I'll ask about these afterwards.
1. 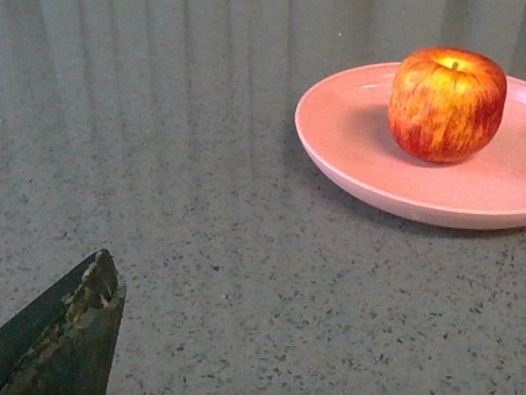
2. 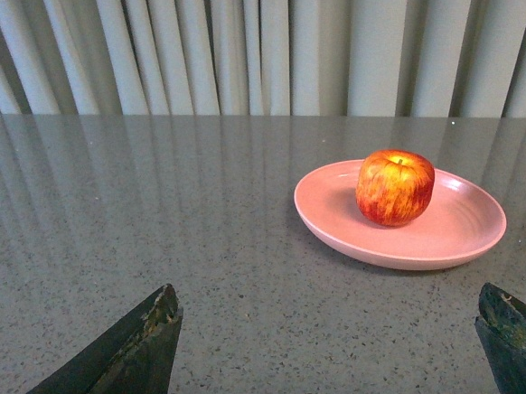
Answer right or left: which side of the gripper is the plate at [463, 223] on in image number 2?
Right
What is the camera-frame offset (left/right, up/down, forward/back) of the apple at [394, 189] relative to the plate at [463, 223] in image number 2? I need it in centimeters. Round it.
8 centimetres left, then 3 centimetres up, then 4 centimetres back
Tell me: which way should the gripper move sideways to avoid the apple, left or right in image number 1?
Left
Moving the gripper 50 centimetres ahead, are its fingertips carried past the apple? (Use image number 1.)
Yes
